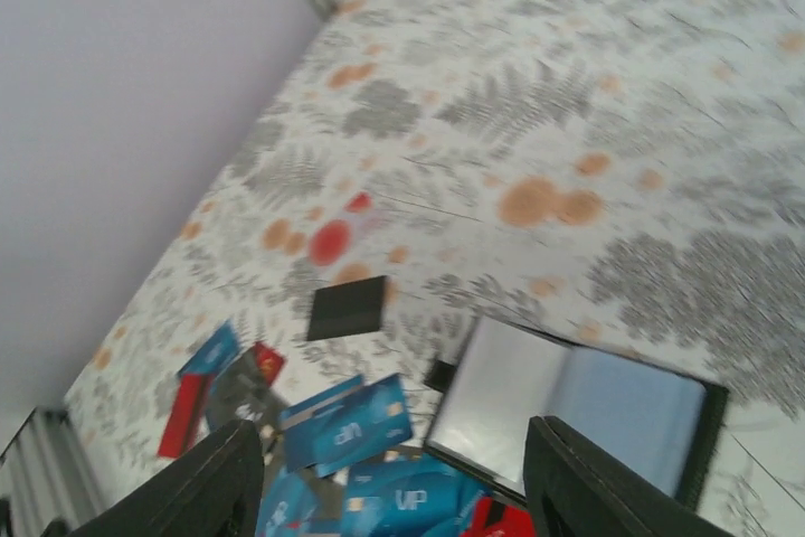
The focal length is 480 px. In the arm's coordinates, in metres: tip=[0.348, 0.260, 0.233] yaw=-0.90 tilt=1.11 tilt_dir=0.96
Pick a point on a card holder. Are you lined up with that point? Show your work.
Card holder: at (584, 408)
Spot straight below the gripper: below the picture
Error right in the picture: about 0.002 m
Error up in the picture: about 0.064 m
Picture right, in the arm's axes = (cos(yaw), sin(yaw)) = (cos(-0.90), sin(-0.90)) = (0.622, -0.783)
Picture up, in the arm's axes = (-sin(yaw), cos(yaw)) = (0.783, 0.622)
Move = error right * picture right + error up * picture up = 0.002 * (0.622, -0.783) + 0.064 * (0.783, 0.622) = (0.051, 0.038) m
New position = tip + move = (0.348, 0.260) + (0.051, 0.038) = (0.399, 0.298) m
Length of the move = sqrt(0.051^2 + 0.038^2) = 0.064 m
Lined up (within 0.02 m)? 0.064 >= 0.02, so no
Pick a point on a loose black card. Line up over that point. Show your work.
Loose black card: at (347, 308)
Spot straight below the gripper: below the picture
Error right in the picture: about -0.183 m
Error up in the picture: about 0.187 m
Picture right, in the arm's axes = (cos(yaw), sin(yaw)) = (cos(-0.90), sin(-0.90)) = (0.622, -0.783)
Picture up, in the arm's axes = (-sin(yaw), cos(yaw)) = (0.783, 0.622)
Move = error right * picture right + error up * picture up = -0.183 * (0.622, -0.783) + 0.187 * (0.783, 0.622) = (0.033, 0.260) m
New position = tip + move = (0.348, 0.260) + (0.033, 0.260) = (0.381, 0.520) m
Length of the move = sqrt(0.033^2 + 0.260^2) = 0.262 m
Lined up before moving (within 0.02 m)? 0.262 >= 0.02, so no
